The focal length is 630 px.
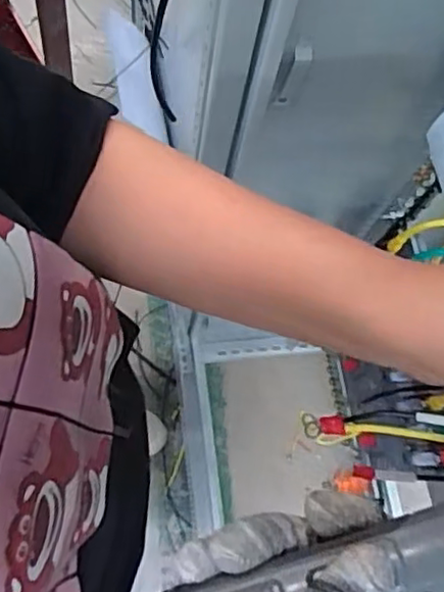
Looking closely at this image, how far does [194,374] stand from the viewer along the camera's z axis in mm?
1207

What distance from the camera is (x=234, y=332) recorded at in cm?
137.3

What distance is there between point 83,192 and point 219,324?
104.4 centimetres

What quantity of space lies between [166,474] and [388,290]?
3.649 ft

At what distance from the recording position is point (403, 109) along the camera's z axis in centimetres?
61.0

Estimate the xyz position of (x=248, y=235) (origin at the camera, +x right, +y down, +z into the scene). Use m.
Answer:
(0.012, -0.031, 0.307)

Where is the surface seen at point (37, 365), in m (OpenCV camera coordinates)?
(-0.069, 0.025, 0.237)

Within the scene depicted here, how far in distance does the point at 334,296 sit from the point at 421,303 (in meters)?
0.04

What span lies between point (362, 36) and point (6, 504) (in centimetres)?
41.1

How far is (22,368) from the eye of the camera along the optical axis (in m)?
0.23

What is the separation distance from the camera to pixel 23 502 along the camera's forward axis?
0.23 m

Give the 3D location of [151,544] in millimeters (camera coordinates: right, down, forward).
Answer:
(-139, 450, 1286)

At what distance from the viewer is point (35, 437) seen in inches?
9.30

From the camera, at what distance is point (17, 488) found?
0.23 meters

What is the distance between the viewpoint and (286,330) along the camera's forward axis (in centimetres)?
32.4

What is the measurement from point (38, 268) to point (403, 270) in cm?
15.2

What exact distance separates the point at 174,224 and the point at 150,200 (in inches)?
0.69

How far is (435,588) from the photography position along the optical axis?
0.24m
